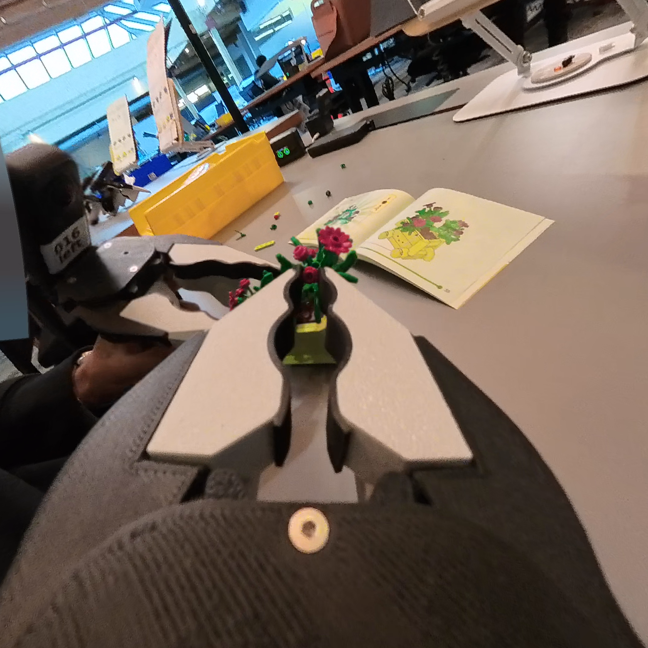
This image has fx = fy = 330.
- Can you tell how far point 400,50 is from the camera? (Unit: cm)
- Around 176.6 cm.
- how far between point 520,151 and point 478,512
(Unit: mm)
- About 385 mm apart.
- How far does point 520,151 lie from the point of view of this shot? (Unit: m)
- Maybe 0.333 m.
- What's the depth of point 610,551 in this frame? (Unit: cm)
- Estimated at 12.2 cm.
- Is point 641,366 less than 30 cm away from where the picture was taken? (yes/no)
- Yes.
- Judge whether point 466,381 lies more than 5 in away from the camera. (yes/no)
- No.
